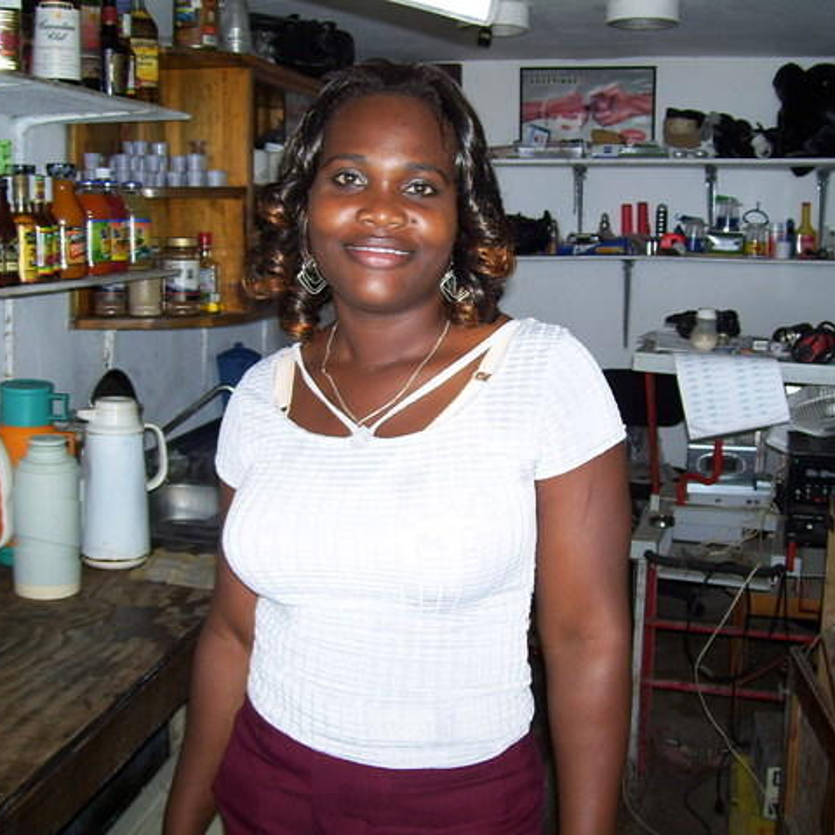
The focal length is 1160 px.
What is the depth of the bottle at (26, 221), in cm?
205.8
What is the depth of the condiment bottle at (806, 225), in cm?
347.0
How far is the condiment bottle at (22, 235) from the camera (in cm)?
205.8
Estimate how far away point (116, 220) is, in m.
2.40
